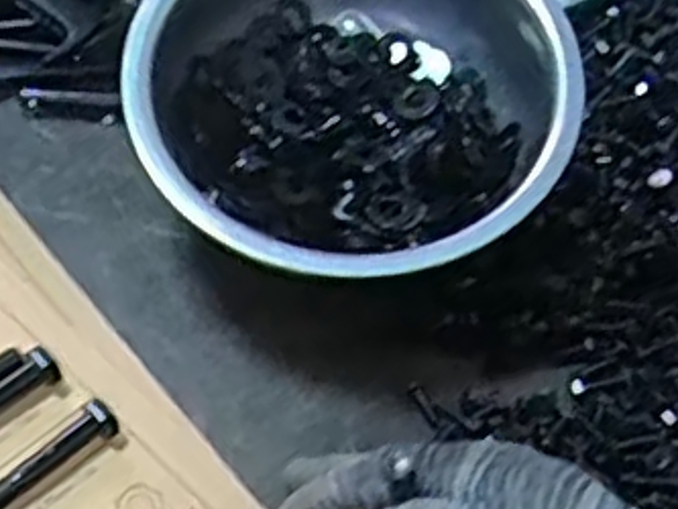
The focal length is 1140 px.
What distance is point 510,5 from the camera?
48.8 cm

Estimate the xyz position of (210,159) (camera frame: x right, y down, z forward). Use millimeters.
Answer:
(-54, -39, 479)

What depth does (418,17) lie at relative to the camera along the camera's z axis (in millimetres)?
520

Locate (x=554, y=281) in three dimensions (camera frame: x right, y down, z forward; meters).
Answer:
(0.089, 0.012, 0.482)

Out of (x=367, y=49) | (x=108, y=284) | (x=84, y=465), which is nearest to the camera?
(x=84, y=465)

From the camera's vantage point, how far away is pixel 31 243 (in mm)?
470

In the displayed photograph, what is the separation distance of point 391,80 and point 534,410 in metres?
0.159

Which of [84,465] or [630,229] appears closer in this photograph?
[84,465]

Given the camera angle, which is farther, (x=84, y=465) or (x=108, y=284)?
(x=108, y=284)

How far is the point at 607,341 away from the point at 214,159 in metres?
0.180

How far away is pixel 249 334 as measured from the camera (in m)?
0.473

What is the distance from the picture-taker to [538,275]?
19.02 inches

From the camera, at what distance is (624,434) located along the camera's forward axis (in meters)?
0.451

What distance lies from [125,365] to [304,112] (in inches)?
5.63

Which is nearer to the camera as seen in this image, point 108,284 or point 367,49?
point 108,284

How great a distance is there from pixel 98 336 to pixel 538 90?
8.33 inches

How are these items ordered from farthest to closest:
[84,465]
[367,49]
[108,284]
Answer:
1. [367,49]
2. [108,284]
3. [84,465]

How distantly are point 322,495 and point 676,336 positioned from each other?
192 millimetres

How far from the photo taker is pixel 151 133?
443 millimetres

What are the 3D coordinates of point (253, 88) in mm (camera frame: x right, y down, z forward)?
(-38, -73, 508)

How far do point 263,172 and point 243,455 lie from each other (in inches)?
4.71

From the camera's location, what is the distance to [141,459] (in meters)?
0.413

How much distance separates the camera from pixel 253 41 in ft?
1.703
